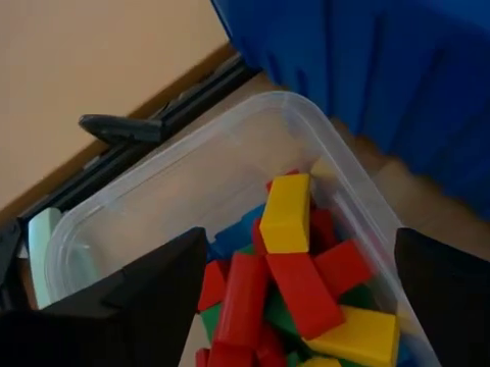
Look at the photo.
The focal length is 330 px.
Hey, is the red plastic block at pixel 243,305 off to the left of your fingertips?
(A) Yes
(B) No
A
with the yellow brick at pixel 286,215 as reference, is the red plastic block at pixel 243,305 up or down in the image
(A) down
(B) up
A
